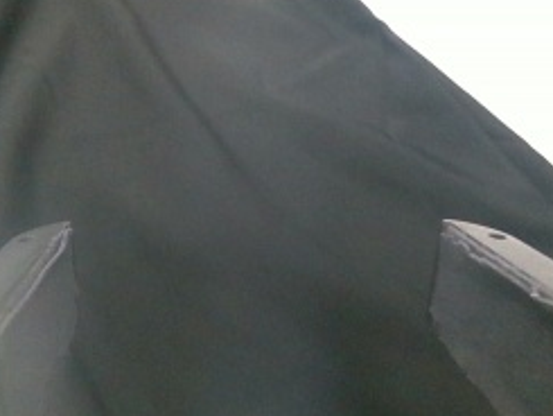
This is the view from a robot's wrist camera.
further back: the point at (328, 91) or the point at (420, 335) - the point at (328, 91)
Distance (the point at (328, 91), the point at (12, 143)) - 5.0 inches
depth reading for the point at (425, 369) - 5.9 inches
the point at (134, 211) depth - 6.5 inches
depth of the point at (113, 177) - 6.8 inches
distance the point at (420, 335) to the point at (134, 211) - 3.9 inches
